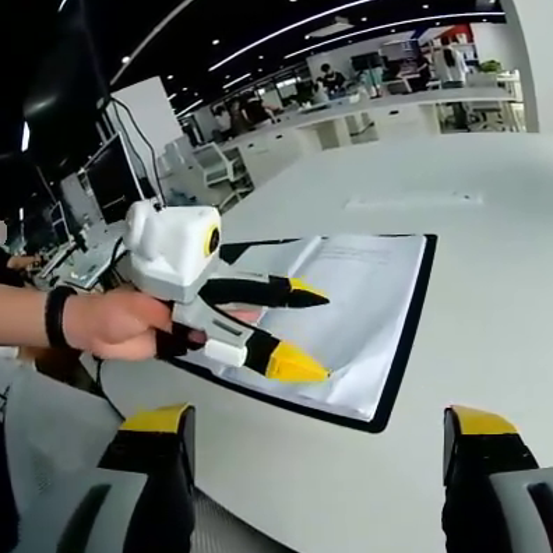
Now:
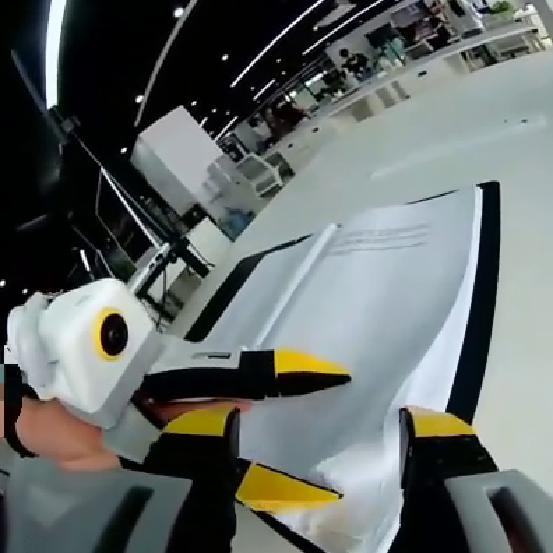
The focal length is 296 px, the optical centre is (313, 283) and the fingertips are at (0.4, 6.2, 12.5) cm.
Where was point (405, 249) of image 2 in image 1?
[375, 264]
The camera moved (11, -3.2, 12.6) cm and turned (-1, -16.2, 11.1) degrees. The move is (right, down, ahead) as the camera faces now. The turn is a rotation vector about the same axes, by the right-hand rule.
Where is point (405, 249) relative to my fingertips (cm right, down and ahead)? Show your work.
Match in image 1: (375, 264)
Lens distortion: small
Without the rotation = (375, 264) rotated by (1, 16.2, -11.1) degrees = (464, 235)
Disparity in x = 464 − 405 = 59 px
Pixels from centre = 464 − 313 = 151 px
Depth = (focal length × move right − pixels from centre × move ahead) ÷ disparity = (296 × 11 − 151 × 12.6) ÷ 59 = (3256 − 1902.6) ÷ 59 = 1353.4 ÷ 59 = 22.9 cm
Right of the camera ≈ 7.4 cm
Down from the camera ≈ -2.8 cm
Offset = (right, down, depth) − fingertips = (7.4, -2.8, 22.9) − (0.4, 6.2, 12.5) = (7.0, -9.0, 10.4) cm
Would the fingertips close on that exact spot? no
